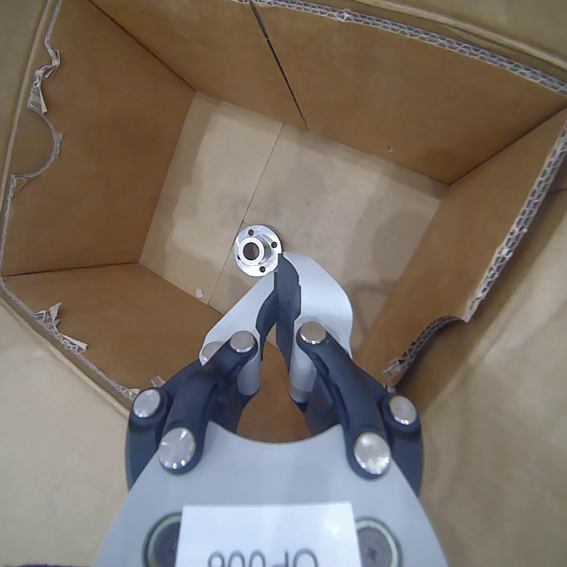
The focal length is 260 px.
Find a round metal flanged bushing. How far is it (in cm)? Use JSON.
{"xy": [258, 245], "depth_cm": 26.6}
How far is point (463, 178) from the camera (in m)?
0.183
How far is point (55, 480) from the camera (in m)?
0.143
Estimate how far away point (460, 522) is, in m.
0.087
